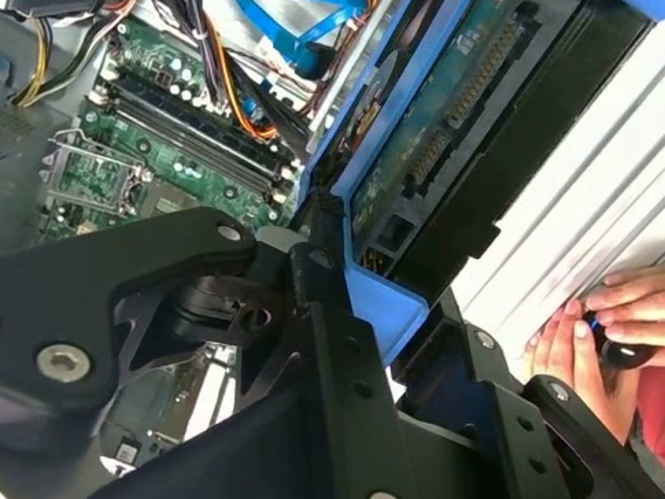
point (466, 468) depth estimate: 84 mm
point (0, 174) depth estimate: 352 mm
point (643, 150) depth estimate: 434 mm
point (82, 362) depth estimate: 66 mm
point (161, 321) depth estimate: 102 mm
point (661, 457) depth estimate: 723 mm
